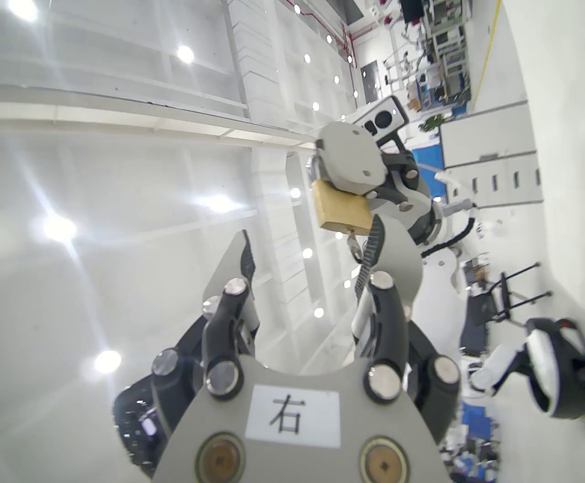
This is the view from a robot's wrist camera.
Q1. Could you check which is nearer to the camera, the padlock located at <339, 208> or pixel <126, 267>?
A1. The padlock located at <339, 208>.

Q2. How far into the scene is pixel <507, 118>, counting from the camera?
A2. Approximately 151.5 centimeters.

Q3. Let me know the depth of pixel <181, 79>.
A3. Approximately 299.3 centimeters.

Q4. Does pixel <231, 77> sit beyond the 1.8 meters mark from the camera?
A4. Yes.

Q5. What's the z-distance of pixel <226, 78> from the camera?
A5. Approximately 355.2 centimeters.

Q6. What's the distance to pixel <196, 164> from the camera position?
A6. Approximately 309.9 centimeters.

